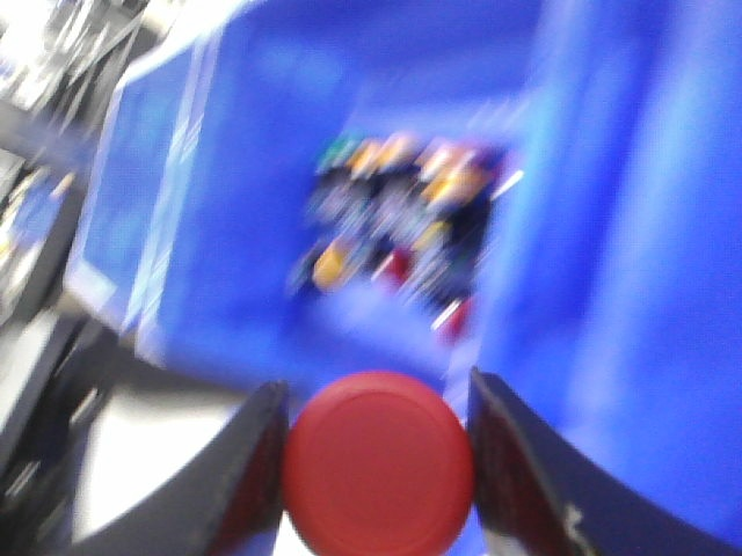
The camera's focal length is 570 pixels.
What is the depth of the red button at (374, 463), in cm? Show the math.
Physical size ≈ 3.3 cm
Endpoints: (283, 463), (472, 463)
Apparent size = 472 − 283 = 189 px
Depth = focal length × physical size ÷ apparent size = 570 × 3.3 ÷ 189 = 10.0 cm
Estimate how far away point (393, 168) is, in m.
0.459
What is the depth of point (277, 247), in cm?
53.3
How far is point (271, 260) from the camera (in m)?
0.531
